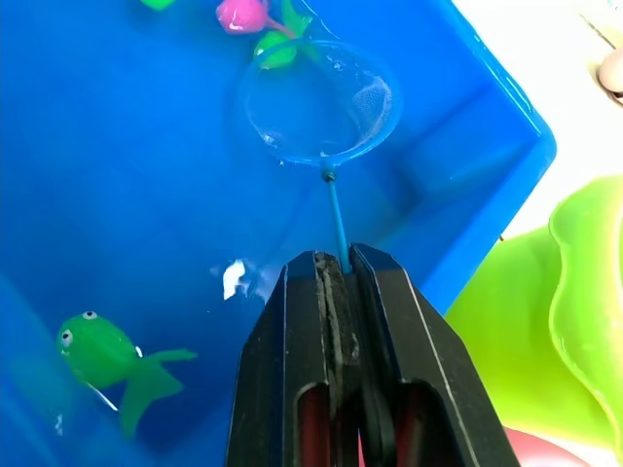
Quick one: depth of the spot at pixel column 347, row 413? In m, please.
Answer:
Depth: 0.061 meters.
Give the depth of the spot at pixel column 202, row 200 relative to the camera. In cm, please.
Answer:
15.9 centimeters or so.
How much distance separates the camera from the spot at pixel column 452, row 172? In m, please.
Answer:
About 0.190 meters.
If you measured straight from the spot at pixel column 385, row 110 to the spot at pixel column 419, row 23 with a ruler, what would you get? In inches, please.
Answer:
Around 1.7 inches.
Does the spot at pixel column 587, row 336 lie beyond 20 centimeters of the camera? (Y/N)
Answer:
N
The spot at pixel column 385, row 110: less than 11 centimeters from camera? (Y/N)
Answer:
N
